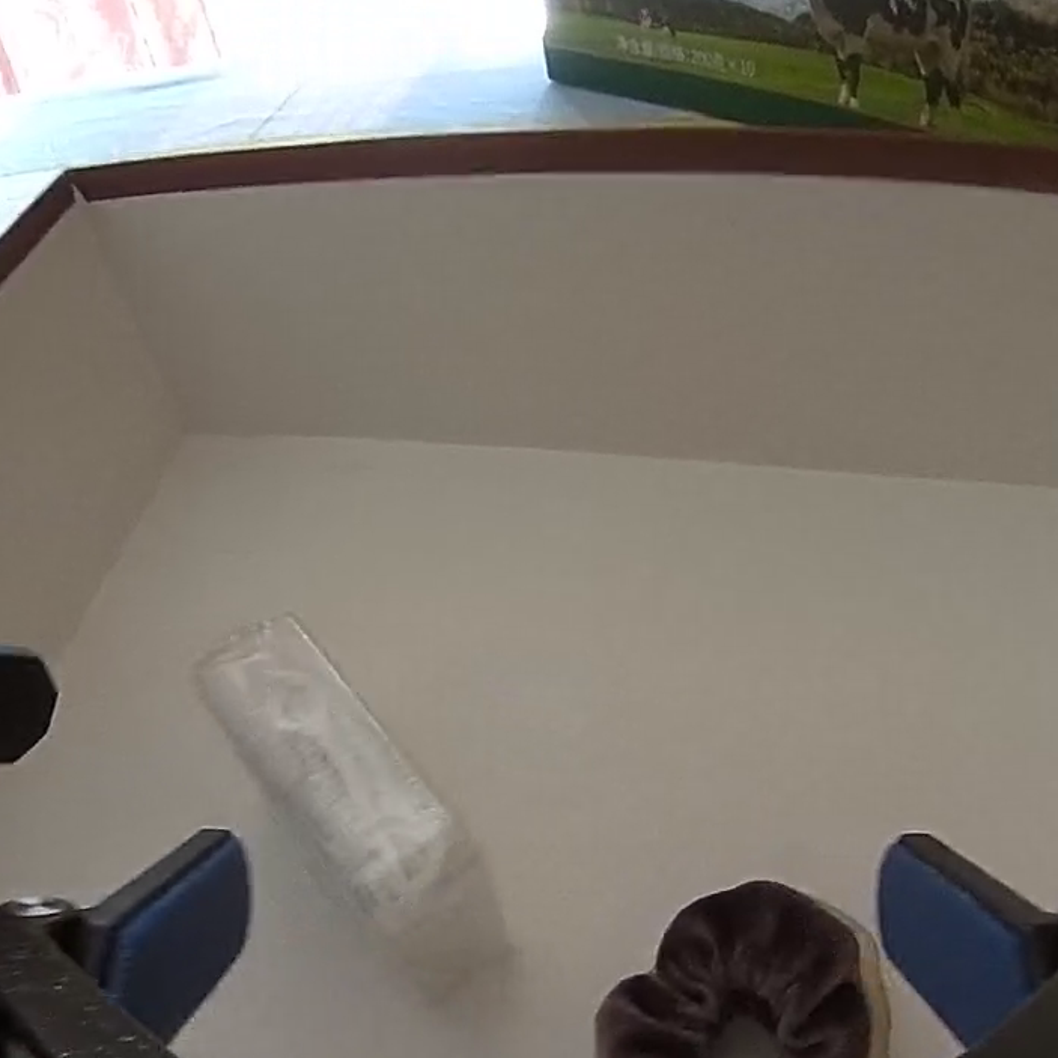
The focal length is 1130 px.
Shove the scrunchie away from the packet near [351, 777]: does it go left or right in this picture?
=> right
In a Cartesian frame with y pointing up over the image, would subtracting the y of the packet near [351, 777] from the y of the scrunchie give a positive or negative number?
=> negative
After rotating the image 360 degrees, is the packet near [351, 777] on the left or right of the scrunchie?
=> left
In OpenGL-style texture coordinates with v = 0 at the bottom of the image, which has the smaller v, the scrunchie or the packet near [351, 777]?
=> the scrunchie
